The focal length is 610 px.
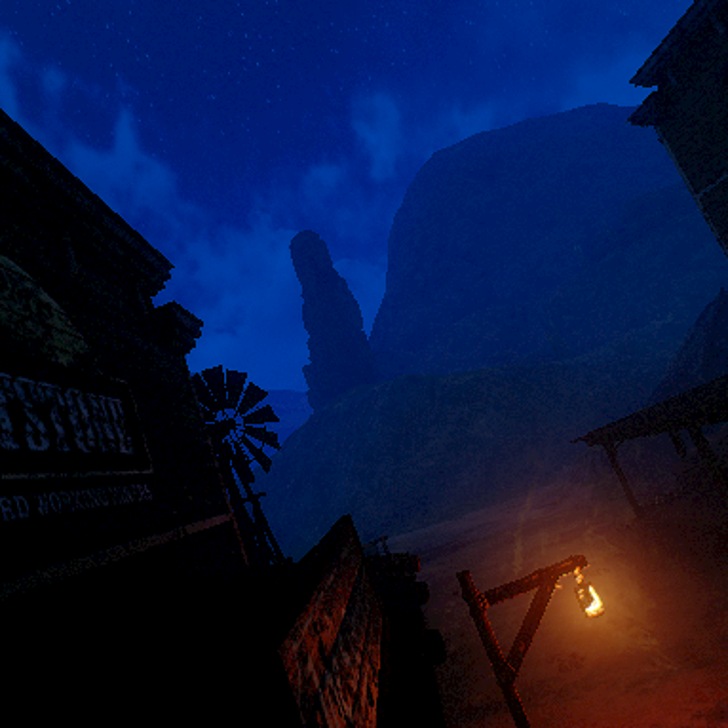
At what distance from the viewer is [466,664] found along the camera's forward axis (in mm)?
15253

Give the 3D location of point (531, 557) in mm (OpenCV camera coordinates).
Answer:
(6113, 7180, 23969)

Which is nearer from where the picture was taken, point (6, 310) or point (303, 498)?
point (6, 310)

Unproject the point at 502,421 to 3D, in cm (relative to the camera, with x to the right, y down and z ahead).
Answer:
(1111, 452, 5170)

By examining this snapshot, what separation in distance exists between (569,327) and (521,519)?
54.0m

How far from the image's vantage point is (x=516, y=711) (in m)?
7.88

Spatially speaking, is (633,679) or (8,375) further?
(633,679)

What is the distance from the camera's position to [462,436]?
52.5 m

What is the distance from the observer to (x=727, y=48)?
50.9 feet

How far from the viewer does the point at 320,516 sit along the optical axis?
62684 mm

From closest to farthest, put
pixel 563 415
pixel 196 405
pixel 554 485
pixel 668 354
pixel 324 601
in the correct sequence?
1. pixel 324 601
2. pixel 196 405
3. pixel 554 485
4. pixel 563 415
5. pixel 668 354

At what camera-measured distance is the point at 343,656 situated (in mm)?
2716

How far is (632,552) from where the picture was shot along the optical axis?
19.7 meters

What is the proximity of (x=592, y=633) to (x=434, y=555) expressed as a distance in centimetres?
1765

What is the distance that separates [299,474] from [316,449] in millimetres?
3513

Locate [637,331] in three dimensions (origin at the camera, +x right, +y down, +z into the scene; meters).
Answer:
(29.37, -3.76, 69.41)

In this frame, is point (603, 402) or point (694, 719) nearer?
point (694, 719)

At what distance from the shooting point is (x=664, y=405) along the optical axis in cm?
1842

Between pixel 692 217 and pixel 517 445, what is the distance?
4211 centimetres

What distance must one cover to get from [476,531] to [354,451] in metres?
28.7

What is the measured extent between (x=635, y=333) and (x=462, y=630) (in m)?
57.3

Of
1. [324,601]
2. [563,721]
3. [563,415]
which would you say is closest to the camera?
[324,601]

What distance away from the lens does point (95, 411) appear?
223 inches
